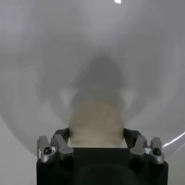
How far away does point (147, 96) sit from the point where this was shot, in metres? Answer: 0.250
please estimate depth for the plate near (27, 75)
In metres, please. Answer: 0.232
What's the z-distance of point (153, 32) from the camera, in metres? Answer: 0.241
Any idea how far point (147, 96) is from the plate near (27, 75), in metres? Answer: 0.176
